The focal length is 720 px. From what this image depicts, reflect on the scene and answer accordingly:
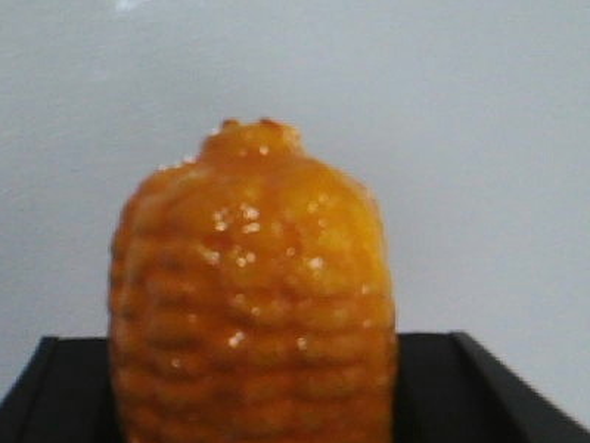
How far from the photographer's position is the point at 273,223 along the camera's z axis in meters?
0.092

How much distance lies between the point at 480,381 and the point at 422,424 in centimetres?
1.1

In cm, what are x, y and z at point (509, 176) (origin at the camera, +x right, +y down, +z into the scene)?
(6.5, -1.4, 22.7)

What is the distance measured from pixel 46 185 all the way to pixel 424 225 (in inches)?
4.41

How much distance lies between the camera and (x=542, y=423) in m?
0.089

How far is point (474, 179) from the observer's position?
22.5cm

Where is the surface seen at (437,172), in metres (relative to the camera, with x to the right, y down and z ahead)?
(0.043, -0.015, 0.224)

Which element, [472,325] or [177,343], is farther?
[472,325]

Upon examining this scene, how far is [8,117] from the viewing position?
0.208 m

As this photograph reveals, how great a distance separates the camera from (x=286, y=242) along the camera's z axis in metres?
0.091

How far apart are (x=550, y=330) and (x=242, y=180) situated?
155 mm

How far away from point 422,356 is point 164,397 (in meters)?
0.039

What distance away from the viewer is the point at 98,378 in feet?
0.324

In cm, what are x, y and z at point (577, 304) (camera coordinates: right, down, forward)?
(8.3, 2.4, 22.4)

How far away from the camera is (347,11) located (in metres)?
0.228

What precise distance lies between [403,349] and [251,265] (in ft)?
0.107

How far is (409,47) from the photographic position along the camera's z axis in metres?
0.229

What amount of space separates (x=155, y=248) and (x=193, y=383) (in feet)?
0.058

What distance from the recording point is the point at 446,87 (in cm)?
22.8

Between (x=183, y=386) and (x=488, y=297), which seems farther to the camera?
(x=488, y=297)

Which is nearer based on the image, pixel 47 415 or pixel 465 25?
pixel 47 415
